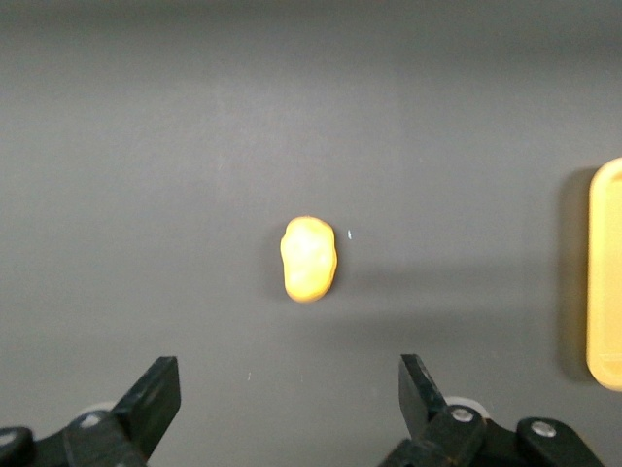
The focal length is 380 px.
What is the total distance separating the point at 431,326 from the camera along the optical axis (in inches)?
17.84

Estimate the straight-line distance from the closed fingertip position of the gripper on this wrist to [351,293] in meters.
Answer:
0.29

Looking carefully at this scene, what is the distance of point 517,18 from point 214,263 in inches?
17.51

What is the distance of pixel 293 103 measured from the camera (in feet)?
1.42

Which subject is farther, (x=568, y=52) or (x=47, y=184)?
(x=47, y=184)

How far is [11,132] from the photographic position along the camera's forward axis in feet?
1.47

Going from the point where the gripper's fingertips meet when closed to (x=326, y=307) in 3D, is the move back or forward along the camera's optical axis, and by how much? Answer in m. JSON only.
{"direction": "forward", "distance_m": 0.292}

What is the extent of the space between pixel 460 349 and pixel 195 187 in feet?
1.22

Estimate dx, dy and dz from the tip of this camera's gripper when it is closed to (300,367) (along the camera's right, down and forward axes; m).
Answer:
(-0.006, 0.097, 0.299)

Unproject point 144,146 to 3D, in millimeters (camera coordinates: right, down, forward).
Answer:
(-201, -108, 444)

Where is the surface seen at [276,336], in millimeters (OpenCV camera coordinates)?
(-46, 120, 461)

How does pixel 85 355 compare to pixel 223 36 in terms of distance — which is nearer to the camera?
pixel 223 36

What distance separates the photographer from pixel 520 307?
1.467 ft

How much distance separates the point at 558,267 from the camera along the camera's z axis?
0.44 meters

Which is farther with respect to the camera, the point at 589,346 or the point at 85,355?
the point at 85,355

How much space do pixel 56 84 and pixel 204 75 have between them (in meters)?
0.18

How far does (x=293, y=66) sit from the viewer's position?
430 millimetres

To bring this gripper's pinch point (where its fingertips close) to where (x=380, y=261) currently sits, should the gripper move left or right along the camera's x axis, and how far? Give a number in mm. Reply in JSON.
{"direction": "right", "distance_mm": 89}

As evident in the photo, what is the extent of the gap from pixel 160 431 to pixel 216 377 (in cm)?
35.7

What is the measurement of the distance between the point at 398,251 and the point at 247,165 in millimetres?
205

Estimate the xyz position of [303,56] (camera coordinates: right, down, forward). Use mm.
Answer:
(-12, -206, 429)

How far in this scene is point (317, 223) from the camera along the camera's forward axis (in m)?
0.42

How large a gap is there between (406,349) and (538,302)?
16.7 centimetres

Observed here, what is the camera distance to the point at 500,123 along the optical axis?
0.43 meters

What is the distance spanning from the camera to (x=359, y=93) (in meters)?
0.43
